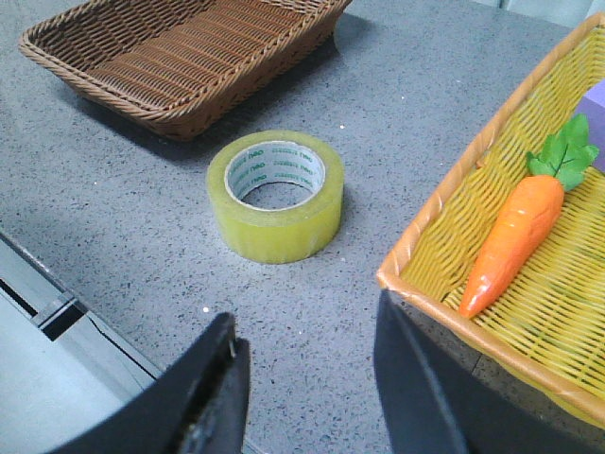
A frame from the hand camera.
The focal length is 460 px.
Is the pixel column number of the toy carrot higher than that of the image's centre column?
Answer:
yes
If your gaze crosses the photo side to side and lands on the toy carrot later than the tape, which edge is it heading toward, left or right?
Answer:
right
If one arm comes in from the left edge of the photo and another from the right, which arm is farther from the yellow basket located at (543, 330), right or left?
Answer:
left
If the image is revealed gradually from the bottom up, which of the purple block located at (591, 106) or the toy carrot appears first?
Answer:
the toy carrot
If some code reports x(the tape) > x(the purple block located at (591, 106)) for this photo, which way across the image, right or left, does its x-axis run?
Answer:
left
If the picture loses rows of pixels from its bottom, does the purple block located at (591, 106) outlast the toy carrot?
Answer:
yes
